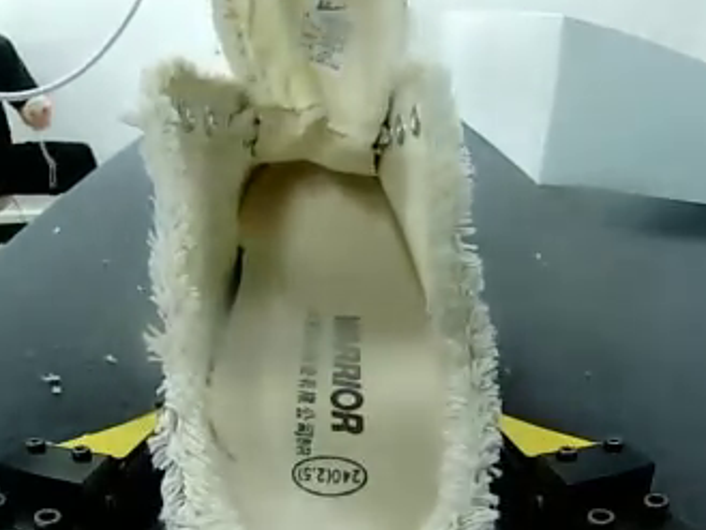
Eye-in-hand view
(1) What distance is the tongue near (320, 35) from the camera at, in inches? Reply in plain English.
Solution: The camera is separated from the tongue near (320, 35) by 5.7 inches.
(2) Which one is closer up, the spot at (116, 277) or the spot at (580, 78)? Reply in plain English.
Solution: The nearer to the camera, of the spot at (116, 277) and the spot at (580, 78), is the spot at (116, 277).
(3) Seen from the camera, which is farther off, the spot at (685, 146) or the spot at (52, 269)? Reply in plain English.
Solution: Between the spot at (685, 146) and the spot at (52, 269), the greater distance from the camera belongs to the spot at (685, 146).
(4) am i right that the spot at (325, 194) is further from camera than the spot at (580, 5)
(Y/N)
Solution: N.
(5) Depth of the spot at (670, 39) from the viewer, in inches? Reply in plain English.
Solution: The image puts the spot at (670, 39) at a depth of 48.3 inches.
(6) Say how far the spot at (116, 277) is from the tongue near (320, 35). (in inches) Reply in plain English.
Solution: The Euclidean distance from the spot at (116, 277) to the tongue near (320, 35) measures 5.7 inches.
